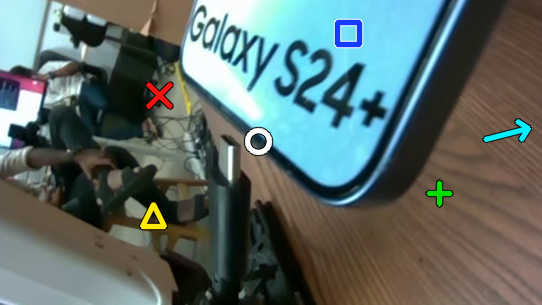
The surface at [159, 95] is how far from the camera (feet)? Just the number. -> 11.8
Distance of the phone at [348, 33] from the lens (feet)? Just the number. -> 0.2
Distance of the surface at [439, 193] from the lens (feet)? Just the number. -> 1.1
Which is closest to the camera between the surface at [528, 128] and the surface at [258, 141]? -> surface at [258, 141]
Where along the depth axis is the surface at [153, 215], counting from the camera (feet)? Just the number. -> 7.0
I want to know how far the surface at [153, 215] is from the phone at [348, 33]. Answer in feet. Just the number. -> 7.2
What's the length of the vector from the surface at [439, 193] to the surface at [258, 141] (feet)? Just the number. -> 0.9
